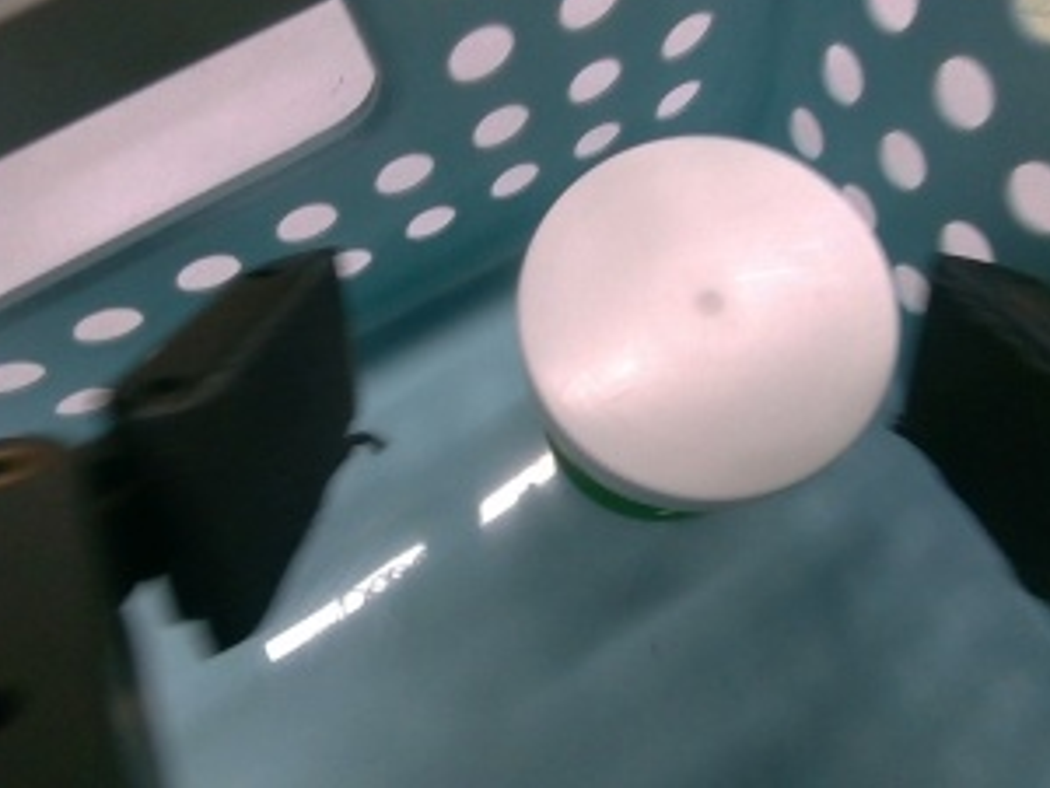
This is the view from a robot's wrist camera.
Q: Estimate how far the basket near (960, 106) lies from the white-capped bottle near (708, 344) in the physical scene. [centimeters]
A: approximately 4.4 cm
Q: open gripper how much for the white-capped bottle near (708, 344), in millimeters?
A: approximately 40 mm
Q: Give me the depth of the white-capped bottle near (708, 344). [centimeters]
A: approximately 7.9 cm
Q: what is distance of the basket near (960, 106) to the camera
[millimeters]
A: approximately 90 mm
